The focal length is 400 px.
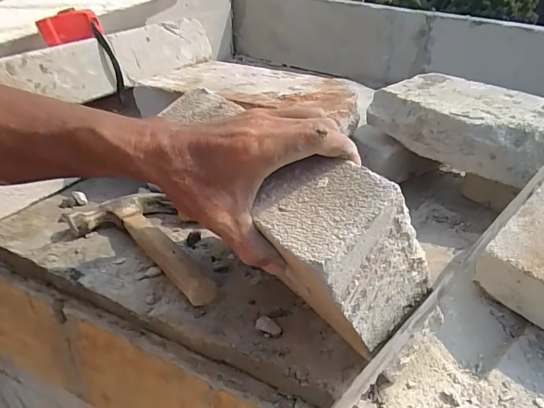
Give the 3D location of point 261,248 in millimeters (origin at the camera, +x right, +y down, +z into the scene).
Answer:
(-5, 29, 269)

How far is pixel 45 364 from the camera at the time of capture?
2.056 feet

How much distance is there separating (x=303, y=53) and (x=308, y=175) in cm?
109.1

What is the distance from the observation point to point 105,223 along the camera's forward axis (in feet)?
1.872

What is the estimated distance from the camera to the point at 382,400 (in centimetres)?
34.3

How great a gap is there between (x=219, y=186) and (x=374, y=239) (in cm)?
10.3

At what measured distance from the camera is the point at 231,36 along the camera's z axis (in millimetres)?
1294

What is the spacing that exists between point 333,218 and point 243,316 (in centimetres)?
23.2

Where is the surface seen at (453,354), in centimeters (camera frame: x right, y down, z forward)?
(18.3, 15.1, 38.0)

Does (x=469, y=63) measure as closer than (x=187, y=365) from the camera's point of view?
No

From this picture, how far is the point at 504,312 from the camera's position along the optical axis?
0.420 m

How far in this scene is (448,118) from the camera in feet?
1.804

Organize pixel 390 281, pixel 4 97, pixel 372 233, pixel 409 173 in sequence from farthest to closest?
pixel 409 173 → pixel 4 97 → pixel 390 281 → pixel 372 233

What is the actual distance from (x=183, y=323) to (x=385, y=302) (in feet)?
0.802

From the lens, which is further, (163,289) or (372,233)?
(163,289)

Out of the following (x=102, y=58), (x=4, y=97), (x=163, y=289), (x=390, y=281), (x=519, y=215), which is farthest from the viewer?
(x=102, y=58)

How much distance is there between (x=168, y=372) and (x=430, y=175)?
54.6 cm

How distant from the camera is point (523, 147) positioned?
49.7cm

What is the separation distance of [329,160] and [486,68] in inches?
38.79

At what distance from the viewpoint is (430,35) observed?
3.424 feet

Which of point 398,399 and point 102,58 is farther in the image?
point 102,58

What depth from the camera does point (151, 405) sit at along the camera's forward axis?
20.36 inches

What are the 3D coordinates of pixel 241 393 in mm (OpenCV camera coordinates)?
(-29, 191, 411)
